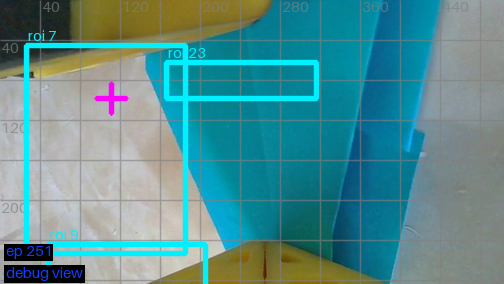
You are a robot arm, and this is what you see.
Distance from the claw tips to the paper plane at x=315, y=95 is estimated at 4.7 cm.
